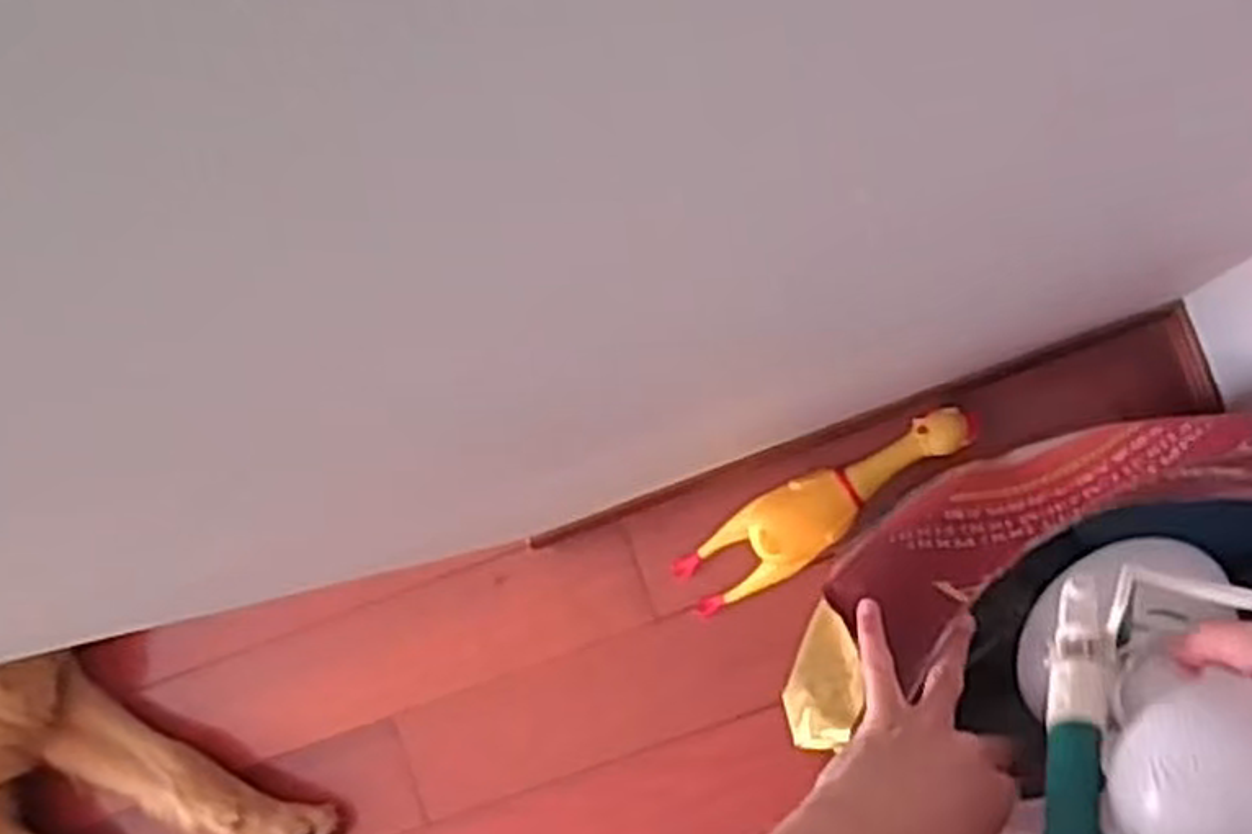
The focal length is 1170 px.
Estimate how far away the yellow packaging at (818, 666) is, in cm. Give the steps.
Edge pixels: (844, 618), (798, 748)
True span ~ 7.9 cm
Span in the image = sqrt((844 - 798)**2 + (748 - 618)**2) = 138 px
Distance from the camera = focal length * true span / span in the image = 1170 * 7.9 / 138 = 67.0 cm
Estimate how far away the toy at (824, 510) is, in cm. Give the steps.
Edge pixels: (681, 578), (963, 410)
True span ~ 32.3 cm
Span in the image = sqrt((963 - 681)**2 + (578 - 410)**2) = 328 px
Distance from the camera = focal length * true span / span in the image = 1170 * 32.3 / 328 = 115.2 cm
